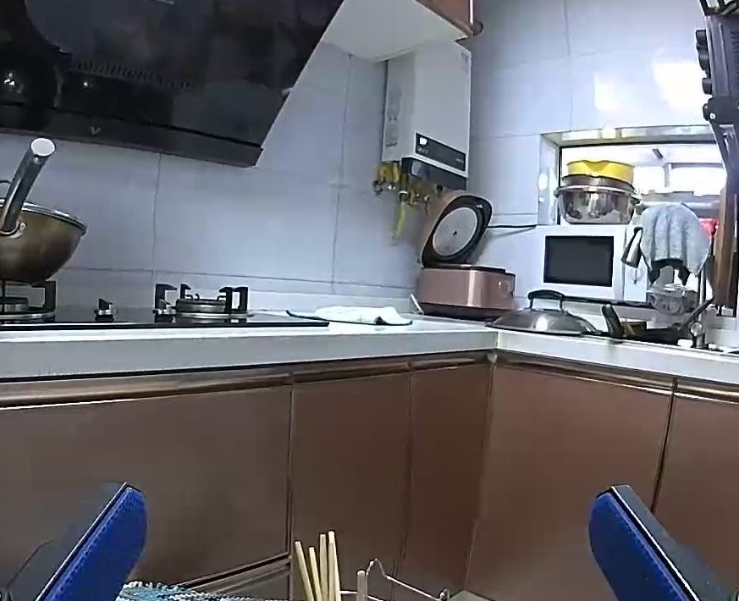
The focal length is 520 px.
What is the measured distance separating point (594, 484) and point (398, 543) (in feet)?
1.50

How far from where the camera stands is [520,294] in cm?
179.3

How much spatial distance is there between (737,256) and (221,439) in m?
1.46

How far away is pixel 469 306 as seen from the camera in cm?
162.9

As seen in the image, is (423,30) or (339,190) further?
(339,190)

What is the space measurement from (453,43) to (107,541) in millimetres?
1972

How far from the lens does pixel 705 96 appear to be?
1.35m

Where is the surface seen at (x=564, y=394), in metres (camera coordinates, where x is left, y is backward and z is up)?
(-0.441, -1.110, -0.207)

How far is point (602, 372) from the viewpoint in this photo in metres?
1.05

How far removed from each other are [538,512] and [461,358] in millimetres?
425

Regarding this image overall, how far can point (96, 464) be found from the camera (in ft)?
1.91

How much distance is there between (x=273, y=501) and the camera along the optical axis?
79.3 centimetres

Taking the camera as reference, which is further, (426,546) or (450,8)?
(450,8)

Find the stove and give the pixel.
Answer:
[138, 318]

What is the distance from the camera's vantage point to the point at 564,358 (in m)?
1.11

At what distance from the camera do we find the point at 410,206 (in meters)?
1.82

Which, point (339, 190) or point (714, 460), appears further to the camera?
point (339, 190)

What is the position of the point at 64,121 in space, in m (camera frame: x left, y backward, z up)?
(0.658, -0.949, 0.400)
